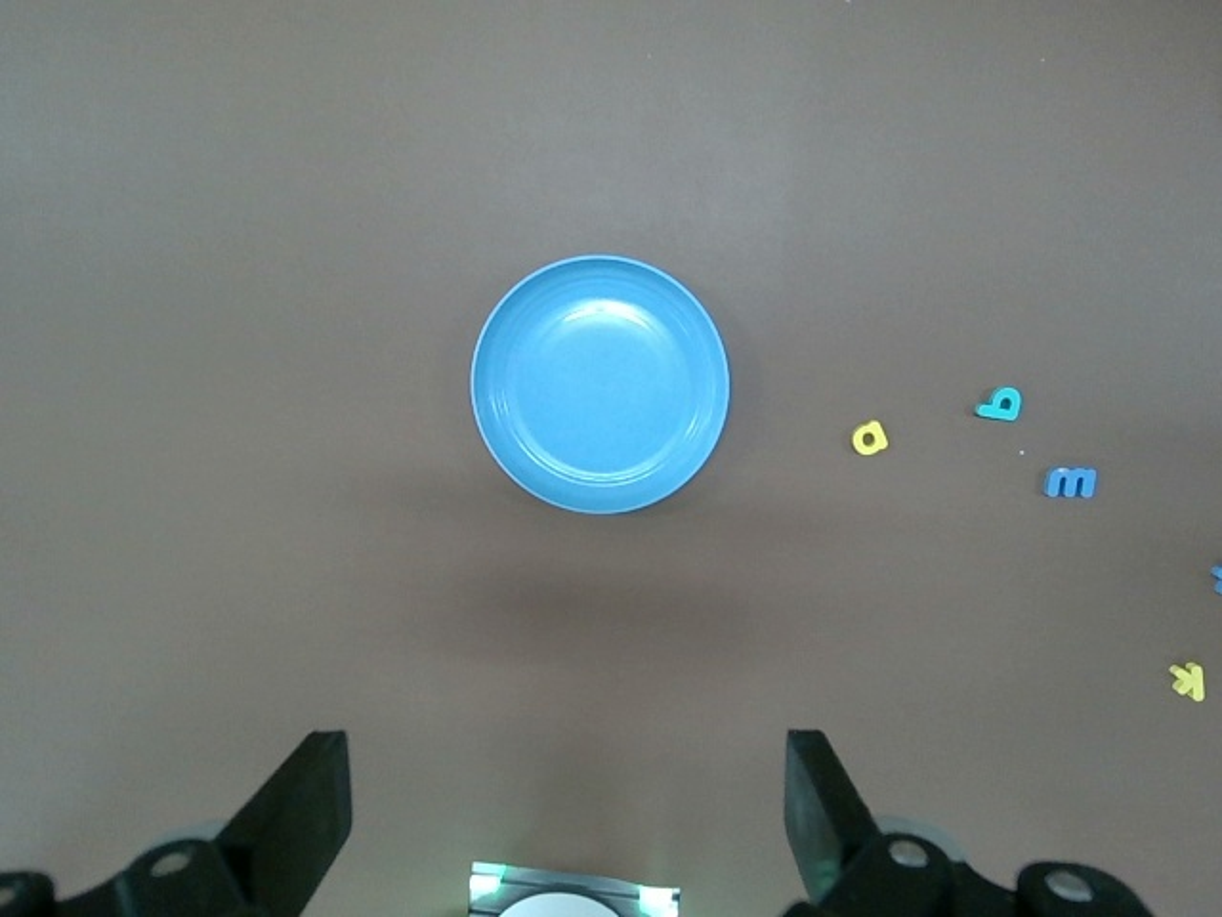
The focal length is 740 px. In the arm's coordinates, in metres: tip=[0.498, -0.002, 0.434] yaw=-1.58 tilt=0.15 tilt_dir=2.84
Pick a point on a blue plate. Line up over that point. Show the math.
Blue plate: at (600, 384)
Going straight down, the gripper lands at: (627, 418)
Error right in the picture ~ -0.021 m
Error up in the picture ~ 0.027 m
Picture right, in the arm's axes = (cos(yaw), sin(yaw)) = (cos(-1.58), sin(-1.58)) = (-0.009, -1.000)
Picture up, in the arm's axes = (-sin(yaw), cos(yaw)) = (1.000, -0.009)
Move = error right * picture right + error up * picture up = -0.021 * (-0.009, -1.000) + 0.027 * (1.000, -0.009) = (0.027, 0.021) m
Goal = tip + move = (0.498, -0.002) + (0.027, 0.021) = (0.525, 0.019) m
Length of the move = sqrt(0.027**2 + 0.021**2) = 0.034 m
Already lined up (within 0.02 m)? 0.034 >= 0.02, so no
